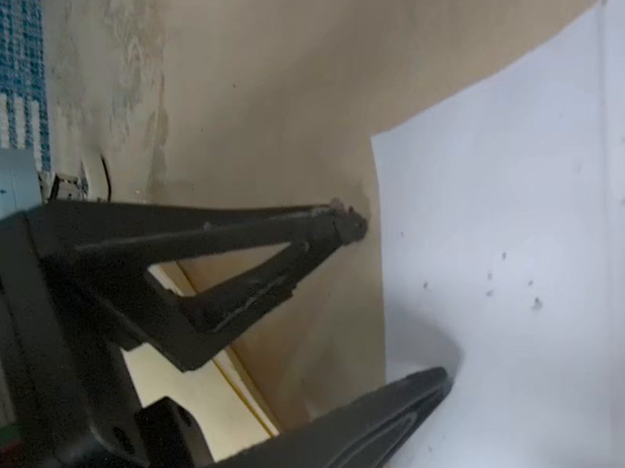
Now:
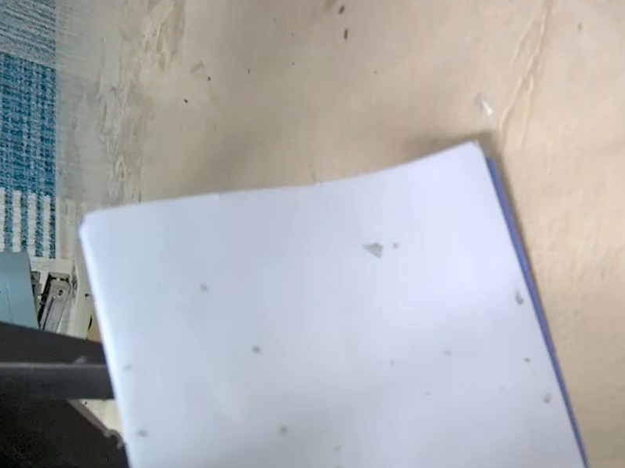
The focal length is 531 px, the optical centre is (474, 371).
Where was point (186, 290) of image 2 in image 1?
moved
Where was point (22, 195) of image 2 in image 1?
[8, 100]
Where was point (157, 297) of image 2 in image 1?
moved
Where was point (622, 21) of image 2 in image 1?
out of view
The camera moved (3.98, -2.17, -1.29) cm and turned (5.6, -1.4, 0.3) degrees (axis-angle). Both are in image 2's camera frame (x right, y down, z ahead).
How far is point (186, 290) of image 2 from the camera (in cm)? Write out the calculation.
In image 1: it moved, so can't triangulate
Depth ≈ 10.9 cm
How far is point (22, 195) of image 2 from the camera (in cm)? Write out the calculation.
In image 1: (8, 100)
Lens distortion: small, but non-square pixels can throw off triangulation
Depth ≈ 62.1 cm
